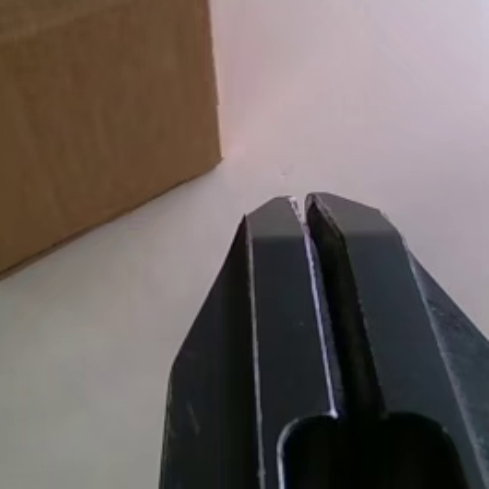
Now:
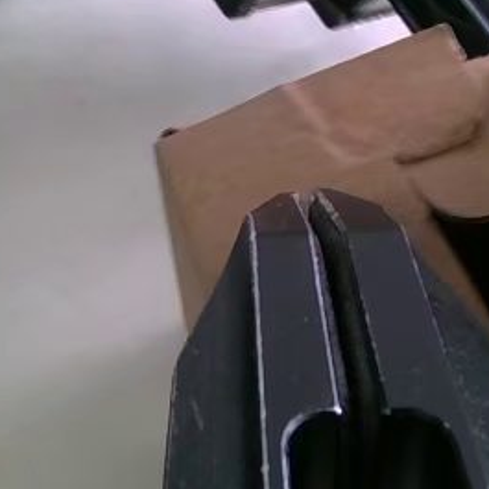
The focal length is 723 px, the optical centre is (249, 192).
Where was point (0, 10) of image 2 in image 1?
out of view
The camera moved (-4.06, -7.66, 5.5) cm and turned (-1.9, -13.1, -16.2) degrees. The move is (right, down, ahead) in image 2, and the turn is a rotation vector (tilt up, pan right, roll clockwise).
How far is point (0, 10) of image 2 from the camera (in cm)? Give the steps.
Same point in image 1: out of view, so can't triangulate
Estimated depth ≈ 23.3 cm
